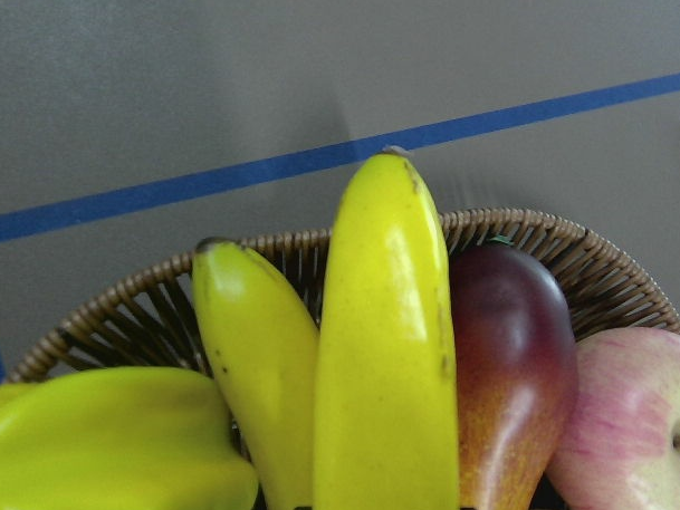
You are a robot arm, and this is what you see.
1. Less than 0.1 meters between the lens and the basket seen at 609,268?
no
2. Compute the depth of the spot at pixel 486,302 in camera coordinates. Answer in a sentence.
As far as I can tell, the spot at pixel 486,302 is 0.183 meters from the camera.
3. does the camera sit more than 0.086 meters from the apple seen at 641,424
yes
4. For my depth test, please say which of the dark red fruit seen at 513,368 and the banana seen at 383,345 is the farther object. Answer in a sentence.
Comparing the dark red fruit seen at 513,368 with the banana seen at 383,345, the object at greater depth is the dark red fruit.
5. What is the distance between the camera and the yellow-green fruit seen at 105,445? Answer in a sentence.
From the viewpoint of this photo, the yellow-green fruit seen at 105,445 is 0.139 meters away.
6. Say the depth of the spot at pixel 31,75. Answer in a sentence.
As far as I can tell, the spot at pixel 31,75 is 0.204 meters from the camera.
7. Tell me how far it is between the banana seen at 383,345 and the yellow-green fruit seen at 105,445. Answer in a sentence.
A string stretched from the banana seen at 383,345 to the yellow-green fruit seen at 105,445 would measure 0.081 meters.
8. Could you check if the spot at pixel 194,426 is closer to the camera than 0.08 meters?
no
